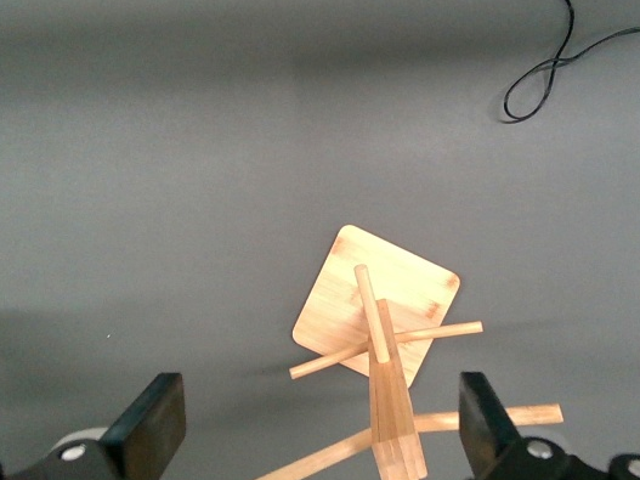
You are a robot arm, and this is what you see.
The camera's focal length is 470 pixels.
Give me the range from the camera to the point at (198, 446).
62.2 cm
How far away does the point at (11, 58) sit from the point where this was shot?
60.5 cm
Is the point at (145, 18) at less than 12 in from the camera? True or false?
false
